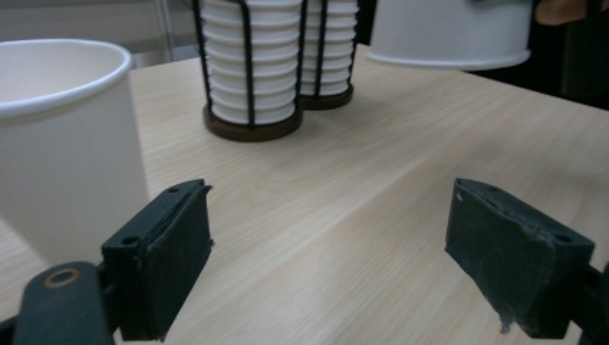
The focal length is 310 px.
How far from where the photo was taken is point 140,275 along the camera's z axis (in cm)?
6.4

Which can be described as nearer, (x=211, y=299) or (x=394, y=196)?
(x=211, y=299)

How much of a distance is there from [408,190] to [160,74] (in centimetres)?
37.1

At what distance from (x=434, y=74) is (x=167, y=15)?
1387 mm

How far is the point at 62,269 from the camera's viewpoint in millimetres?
63

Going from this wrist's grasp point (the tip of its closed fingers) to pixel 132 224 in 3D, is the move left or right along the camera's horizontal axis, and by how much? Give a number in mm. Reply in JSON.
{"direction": "left", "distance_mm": 49}

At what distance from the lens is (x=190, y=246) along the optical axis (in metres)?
0.084

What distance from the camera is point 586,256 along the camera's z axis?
0.197ft

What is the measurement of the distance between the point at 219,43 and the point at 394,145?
18.4 cm

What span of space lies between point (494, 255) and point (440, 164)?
8.62 inches

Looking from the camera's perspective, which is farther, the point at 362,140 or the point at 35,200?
the point at 362,140

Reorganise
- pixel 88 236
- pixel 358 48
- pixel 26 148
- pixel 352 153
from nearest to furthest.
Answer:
pixel 26 148 < pixel 88 236 < pixel 352 153 < pixel 358 48

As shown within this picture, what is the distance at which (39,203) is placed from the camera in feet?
0.450

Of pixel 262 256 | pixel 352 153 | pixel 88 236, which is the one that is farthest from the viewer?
pixel 352 153

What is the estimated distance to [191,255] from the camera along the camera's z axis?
0.085m

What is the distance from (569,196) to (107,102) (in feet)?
1.068

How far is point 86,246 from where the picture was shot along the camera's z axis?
0.161 metres

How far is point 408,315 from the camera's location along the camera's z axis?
0.162 m

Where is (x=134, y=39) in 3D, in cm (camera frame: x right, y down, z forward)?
(-78.1, -61.3, 142.1)

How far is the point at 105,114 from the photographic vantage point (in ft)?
0.441

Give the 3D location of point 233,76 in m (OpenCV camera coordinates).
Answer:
(-0.062, -0.083, 0.270)

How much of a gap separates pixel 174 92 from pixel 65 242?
0.867 ft

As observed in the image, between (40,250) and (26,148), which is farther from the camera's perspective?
(40,250)

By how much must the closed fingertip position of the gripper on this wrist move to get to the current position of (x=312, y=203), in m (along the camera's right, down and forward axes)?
(-0.004, 0.015, 0.117)

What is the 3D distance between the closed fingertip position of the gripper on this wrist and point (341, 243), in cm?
9.5

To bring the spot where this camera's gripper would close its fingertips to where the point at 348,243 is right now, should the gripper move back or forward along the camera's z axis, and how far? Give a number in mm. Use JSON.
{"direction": "forward", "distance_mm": 87}

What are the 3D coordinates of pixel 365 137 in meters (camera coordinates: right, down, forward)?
(0.061, -0.036, 0.314)
